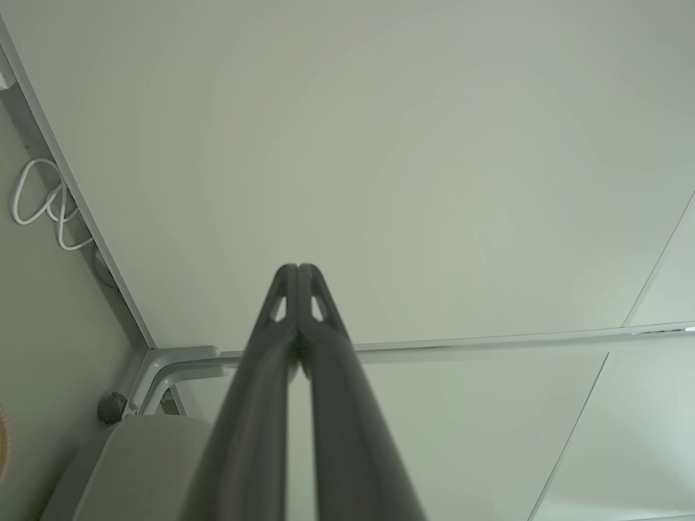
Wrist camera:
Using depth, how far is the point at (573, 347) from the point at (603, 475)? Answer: Around 69.3 cm.
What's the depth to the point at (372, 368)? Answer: The depth is 92.7 cm.
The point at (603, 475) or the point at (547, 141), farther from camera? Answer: I think the point at (603, 475).
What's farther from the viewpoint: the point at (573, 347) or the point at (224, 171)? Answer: The point at (573, 347).
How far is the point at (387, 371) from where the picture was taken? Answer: That's 95.3 cm.
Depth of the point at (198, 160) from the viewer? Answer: It's 61.0 cm away.
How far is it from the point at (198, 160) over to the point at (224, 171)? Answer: roughly 5.0 cm
